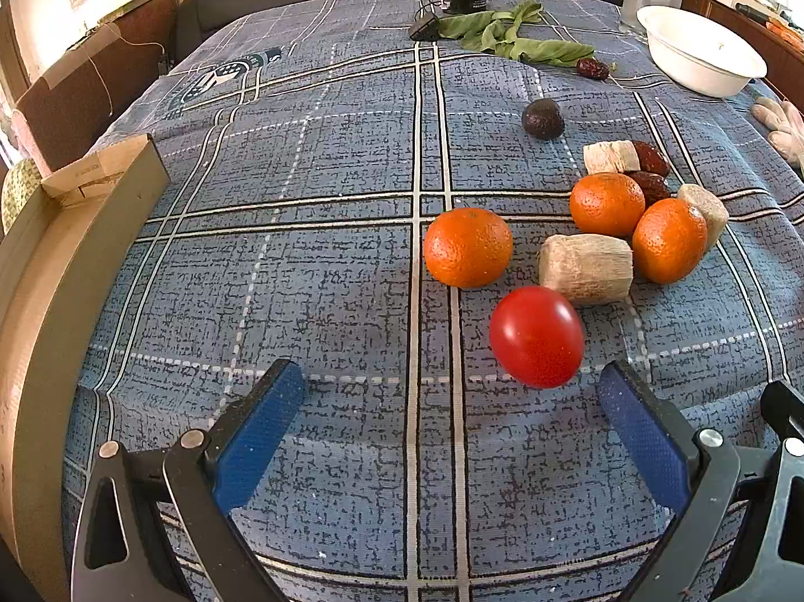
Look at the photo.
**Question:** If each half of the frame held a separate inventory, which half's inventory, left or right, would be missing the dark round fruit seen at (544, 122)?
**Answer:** Left

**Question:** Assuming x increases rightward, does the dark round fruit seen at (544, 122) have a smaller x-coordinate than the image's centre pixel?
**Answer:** No

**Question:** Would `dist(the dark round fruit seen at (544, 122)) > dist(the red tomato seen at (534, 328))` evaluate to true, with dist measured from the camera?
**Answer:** Yes

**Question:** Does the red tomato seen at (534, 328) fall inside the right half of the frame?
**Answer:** Yes

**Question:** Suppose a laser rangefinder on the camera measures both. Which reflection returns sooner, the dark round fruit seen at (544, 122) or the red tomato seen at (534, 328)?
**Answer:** The red tomato

